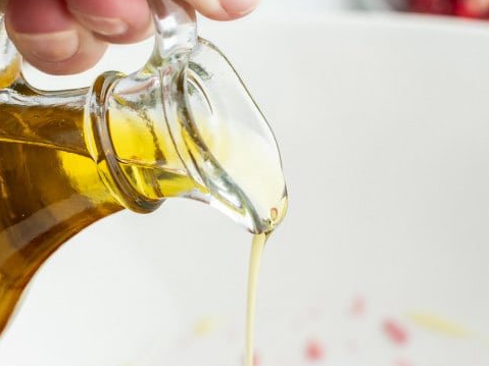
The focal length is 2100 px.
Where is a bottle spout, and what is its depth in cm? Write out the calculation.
Position in the image: (191, 138)
Edge pixels: (103, 79), (287, 204)
Span in the image = √((287 − 103)² + (204 − 79)²) = 222 px
Physical span ≈ 5.7 cm
Depth = focal length × physical span ÷ span in the image = 2100 × 5.7 ÷ 222 = 53.9 cm
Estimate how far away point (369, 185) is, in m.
0.742
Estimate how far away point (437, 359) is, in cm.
74.0
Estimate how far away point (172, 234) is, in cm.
73.6
